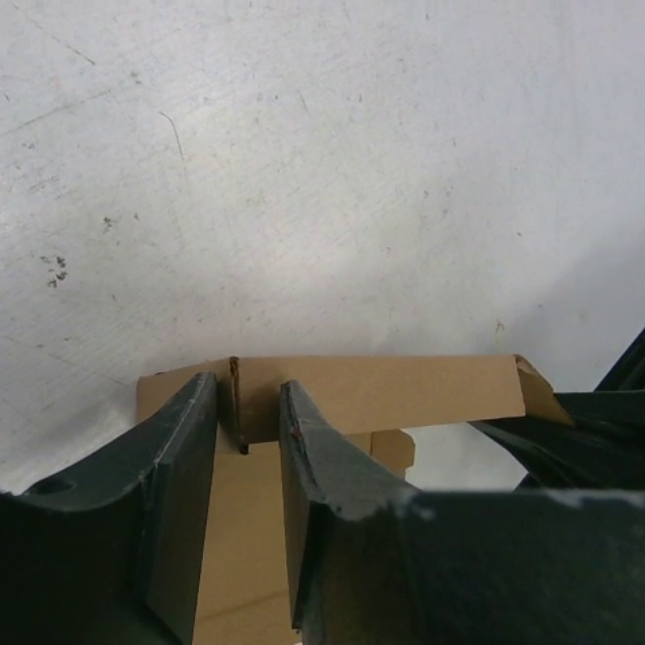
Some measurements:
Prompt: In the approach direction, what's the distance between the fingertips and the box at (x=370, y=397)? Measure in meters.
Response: ~0.008 meters

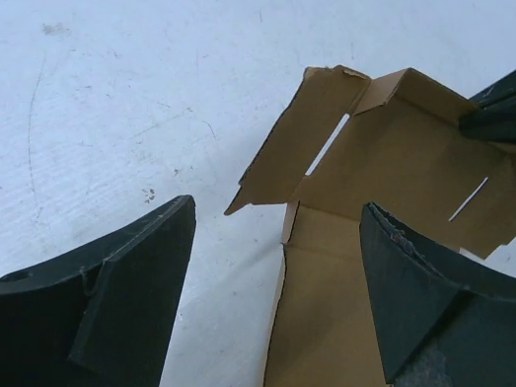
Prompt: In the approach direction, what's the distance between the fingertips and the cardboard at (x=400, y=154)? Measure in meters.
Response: ~0.064 meters

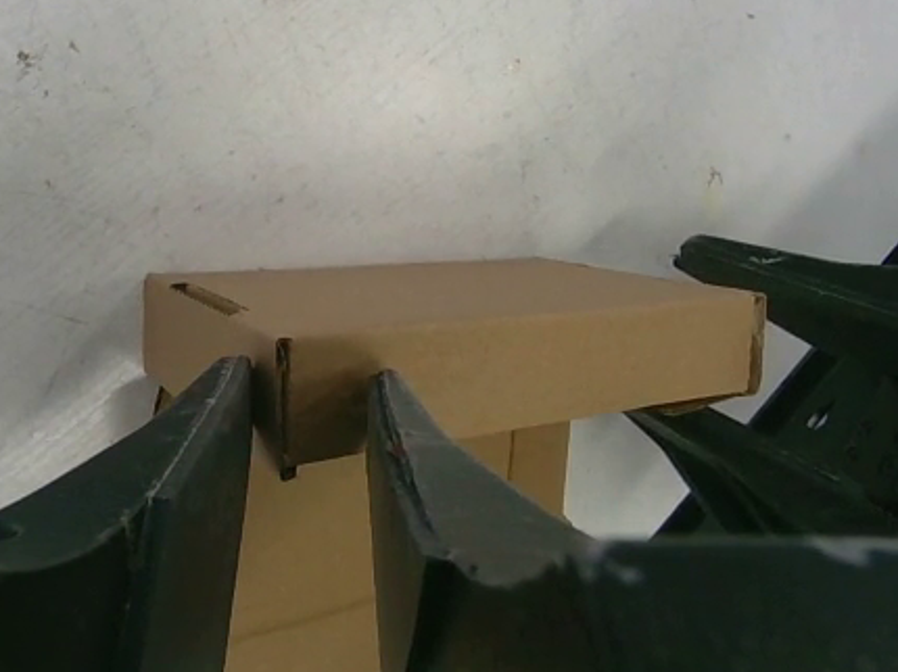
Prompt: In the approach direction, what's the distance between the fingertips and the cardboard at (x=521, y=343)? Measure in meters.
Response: ~0.015 meters

